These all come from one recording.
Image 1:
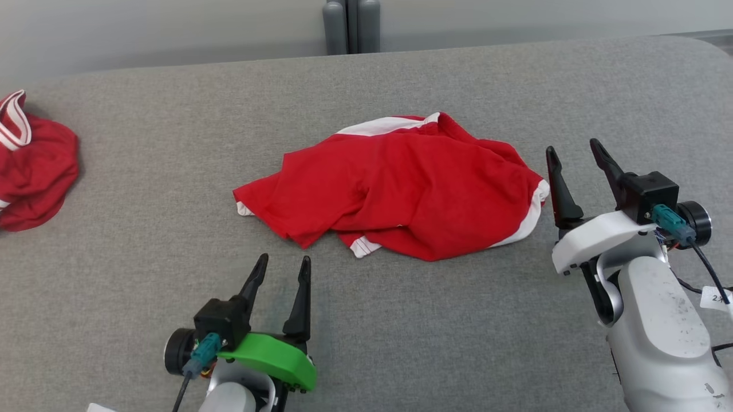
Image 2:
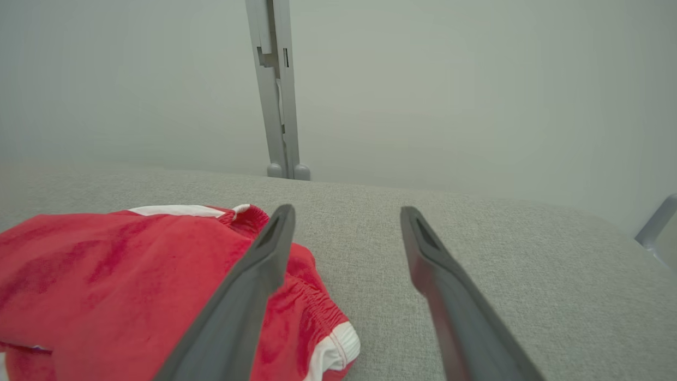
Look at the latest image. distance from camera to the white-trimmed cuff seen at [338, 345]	15.3cm
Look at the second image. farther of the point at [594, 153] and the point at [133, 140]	The point at [133, 140]
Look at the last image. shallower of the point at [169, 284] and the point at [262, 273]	The point at [262, 273]
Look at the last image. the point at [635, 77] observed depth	47.9cm
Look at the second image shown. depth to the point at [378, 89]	55.6cm
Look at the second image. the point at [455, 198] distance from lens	35.0cm
